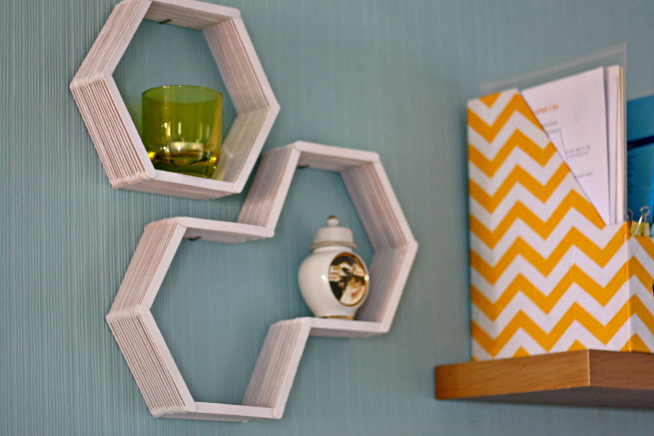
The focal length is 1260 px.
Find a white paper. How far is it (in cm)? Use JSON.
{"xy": [577, 129], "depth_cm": 148.9}
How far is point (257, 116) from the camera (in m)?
1.40
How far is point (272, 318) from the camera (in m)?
1.42
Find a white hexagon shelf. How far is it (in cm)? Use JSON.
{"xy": [282, 332], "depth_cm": 137.7}
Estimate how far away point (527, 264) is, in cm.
152.0
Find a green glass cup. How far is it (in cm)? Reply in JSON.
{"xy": [182, 129], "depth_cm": 130.2}
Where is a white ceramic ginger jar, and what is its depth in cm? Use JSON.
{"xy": [333, 274], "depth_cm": 138.4}
